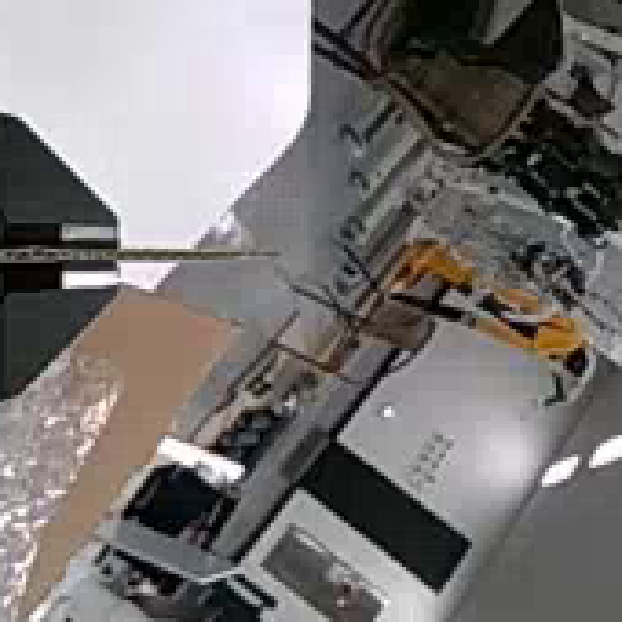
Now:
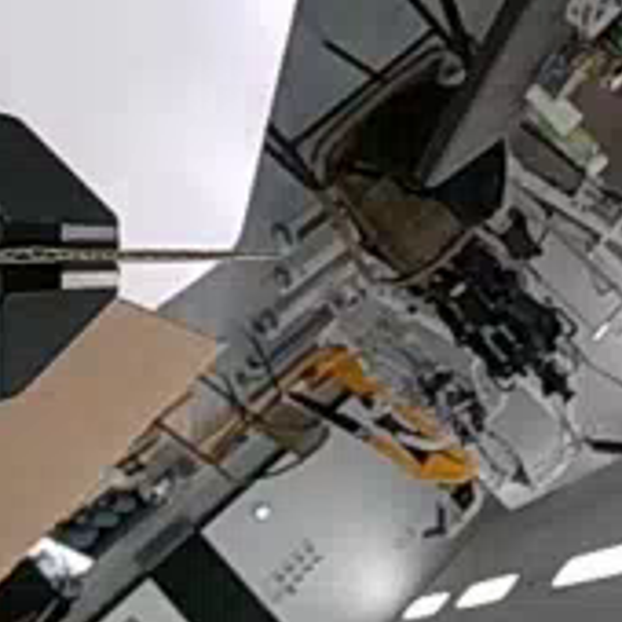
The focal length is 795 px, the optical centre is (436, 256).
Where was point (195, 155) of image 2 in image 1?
[250, 20]
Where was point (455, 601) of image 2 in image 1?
[588, 462]
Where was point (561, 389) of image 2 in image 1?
out of view
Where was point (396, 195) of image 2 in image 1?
[455, 69]
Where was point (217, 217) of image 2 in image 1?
[285, 89]
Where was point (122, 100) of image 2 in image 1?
out of view
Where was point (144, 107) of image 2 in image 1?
out of view
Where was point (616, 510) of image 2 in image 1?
out of view
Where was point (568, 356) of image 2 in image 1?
out of view
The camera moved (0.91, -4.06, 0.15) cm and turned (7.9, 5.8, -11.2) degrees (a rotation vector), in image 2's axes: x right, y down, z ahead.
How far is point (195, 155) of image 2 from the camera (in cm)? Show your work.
In image 1: (250, 20)
Lens distortion: small
With the camera's turn undone = (250, 20) rotated by (-7.9, -5.8, 11.2) degrees = (210, 91)
Disparity in y = 91 - 155 = -64 px
Pixels from centre = 91 - 256 = -165 px
Depth = (focal length × move down - pixels from centre × move ahead) / disparity = (795 × (-4.06) - (-165) × 0.15) / (-64) = (-3227.7 - (-24.75)) / (-64) = -3202.95 / (-64) = 50.0 cm
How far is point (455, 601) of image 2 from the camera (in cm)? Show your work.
In image 1: (588, 462)
Lens distortion: small
With the camera's turn undone = (588, 462) rotated by (-7.9, -5.8, 11.2) degrees = (456, 599)
Disparity in y = 599 - 601 = -2 px, too small to triangulate
Depth ≈ 808.2 cm
